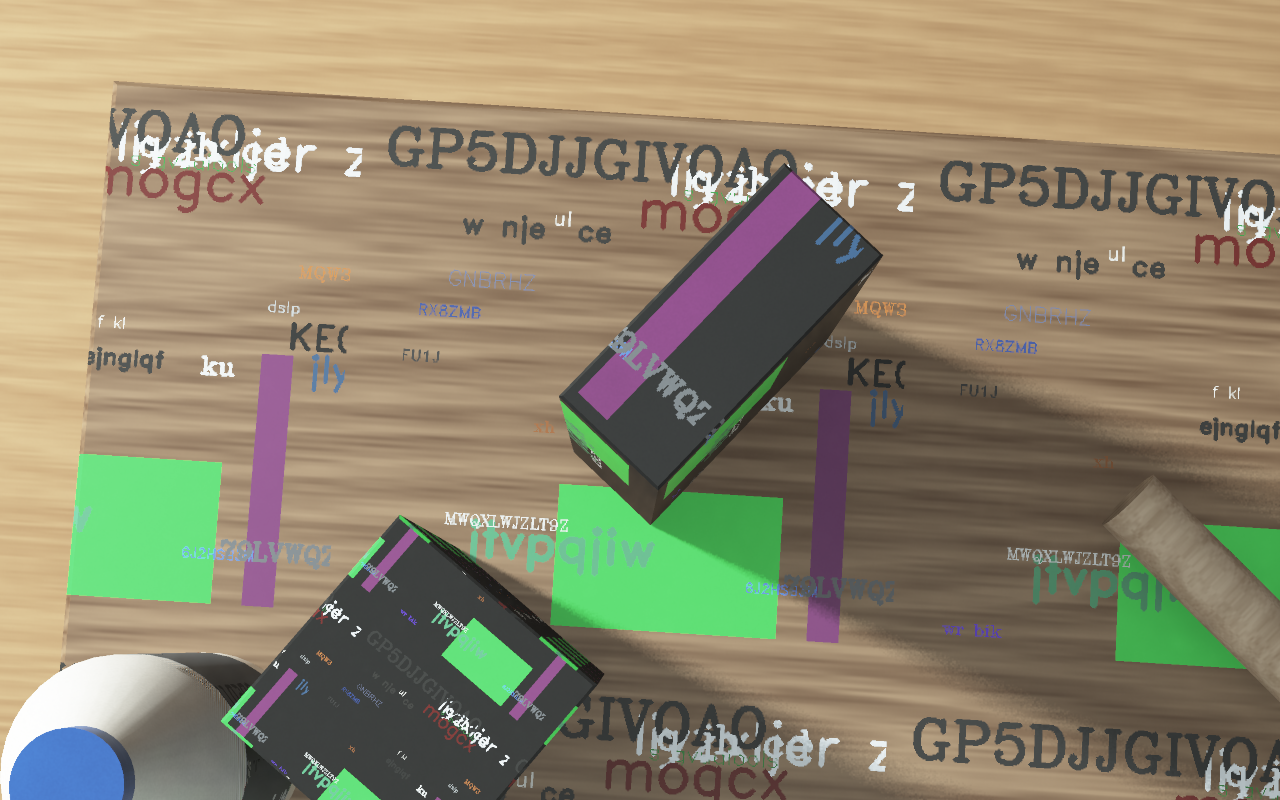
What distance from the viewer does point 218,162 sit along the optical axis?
786 mm

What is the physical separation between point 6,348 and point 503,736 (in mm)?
979

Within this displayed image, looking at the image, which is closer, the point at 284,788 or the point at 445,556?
the point at 445,556

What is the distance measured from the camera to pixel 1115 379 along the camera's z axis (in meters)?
0.78

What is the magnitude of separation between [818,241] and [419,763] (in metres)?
0.18

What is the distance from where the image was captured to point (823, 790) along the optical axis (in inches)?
30.04

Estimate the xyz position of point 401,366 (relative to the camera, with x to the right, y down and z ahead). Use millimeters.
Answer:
(-84, -12, 778)

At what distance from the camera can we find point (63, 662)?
0.77 m

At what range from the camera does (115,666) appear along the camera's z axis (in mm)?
627

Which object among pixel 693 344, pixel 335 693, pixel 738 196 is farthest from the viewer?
pixel 738 196

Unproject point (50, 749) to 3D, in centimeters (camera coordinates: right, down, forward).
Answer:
(-15.4, 9.1, 57.3)

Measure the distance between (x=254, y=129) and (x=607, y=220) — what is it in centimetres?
13.1

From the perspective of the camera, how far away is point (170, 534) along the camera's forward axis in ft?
2.53

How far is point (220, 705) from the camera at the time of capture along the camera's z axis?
638mm

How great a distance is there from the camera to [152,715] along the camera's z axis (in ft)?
2.00

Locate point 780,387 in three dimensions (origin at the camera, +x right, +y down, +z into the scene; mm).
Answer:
(49, -4, 761)

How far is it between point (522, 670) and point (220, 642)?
23.7 centimetres

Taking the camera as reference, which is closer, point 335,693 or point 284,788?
point 335,693

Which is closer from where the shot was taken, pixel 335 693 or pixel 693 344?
pixel 335 693

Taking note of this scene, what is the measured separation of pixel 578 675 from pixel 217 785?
5.00 inches

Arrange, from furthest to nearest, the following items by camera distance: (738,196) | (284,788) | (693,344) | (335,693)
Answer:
1. (738,196)
2. (284,788)
3. (693,344)
4. (335,693)

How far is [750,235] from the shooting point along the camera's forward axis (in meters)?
0.60

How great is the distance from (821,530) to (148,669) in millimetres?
253
